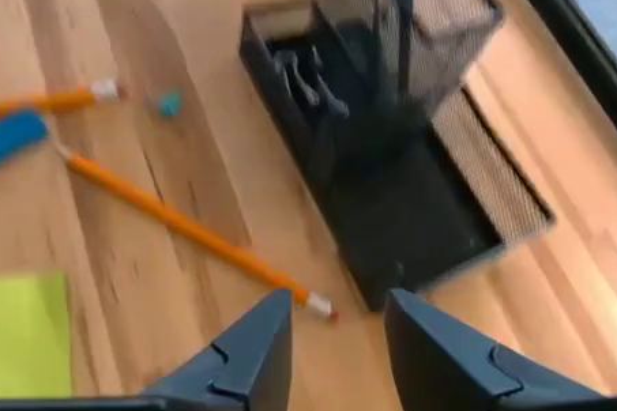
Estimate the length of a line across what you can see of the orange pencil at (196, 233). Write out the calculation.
Physical size ≈ 18.3 cm
Endpoints: (58, 151), (335, 315)
Size in the image = √((335 − 58)² + (315 − 151)²) = 322 px
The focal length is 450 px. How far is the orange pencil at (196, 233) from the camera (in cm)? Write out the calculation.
Distance from the camera = focal length × physical size / size in the image = 450 × 18.3 / 322 = 25.6 cm
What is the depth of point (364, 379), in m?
0.242
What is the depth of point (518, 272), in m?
0.288
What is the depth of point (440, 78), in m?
0.259
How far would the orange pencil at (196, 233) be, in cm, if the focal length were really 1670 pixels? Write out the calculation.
Distance from the camera = focal length × physical size / size in the image = 1670 × 18.3 / 322 = 94.9 cm
